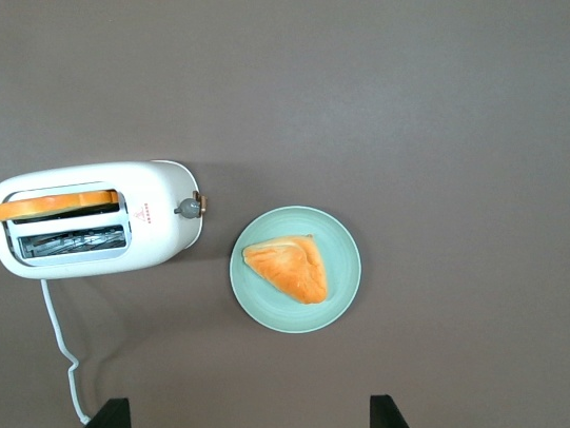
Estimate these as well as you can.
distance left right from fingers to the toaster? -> Left 7.9 in.
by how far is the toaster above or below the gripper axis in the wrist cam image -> Up 2.1 in.
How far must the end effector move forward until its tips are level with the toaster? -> Approximately 12.8 in.
